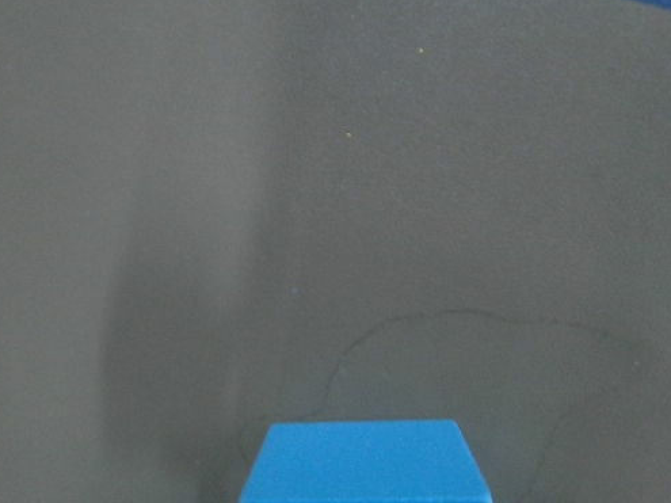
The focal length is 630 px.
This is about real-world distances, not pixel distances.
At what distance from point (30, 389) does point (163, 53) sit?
101mm

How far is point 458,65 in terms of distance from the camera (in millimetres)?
168

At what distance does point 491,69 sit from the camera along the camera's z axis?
6.59 inches

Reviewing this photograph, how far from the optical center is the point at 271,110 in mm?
169

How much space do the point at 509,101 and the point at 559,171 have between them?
23 millimetres

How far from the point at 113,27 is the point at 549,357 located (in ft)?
0.49

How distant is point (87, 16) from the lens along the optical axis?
0.17 meters

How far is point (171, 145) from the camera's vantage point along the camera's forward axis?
0.559ft

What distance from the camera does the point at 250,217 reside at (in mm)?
171

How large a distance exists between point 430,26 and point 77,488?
161 millimetres

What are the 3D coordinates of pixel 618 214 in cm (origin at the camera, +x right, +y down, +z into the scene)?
(7.6, -1.0, 16.9)

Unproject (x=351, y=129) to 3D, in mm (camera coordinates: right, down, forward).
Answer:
(4, -33, 169)

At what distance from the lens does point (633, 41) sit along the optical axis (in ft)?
0.55

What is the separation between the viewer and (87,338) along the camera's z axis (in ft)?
0.57

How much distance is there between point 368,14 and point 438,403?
0.11 m

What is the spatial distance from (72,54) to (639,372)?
0.581ft

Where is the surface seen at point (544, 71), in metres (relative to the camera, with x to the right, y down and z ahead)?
(0.056, -0.048, 0.167)

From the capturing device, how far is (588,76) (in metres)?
0.17
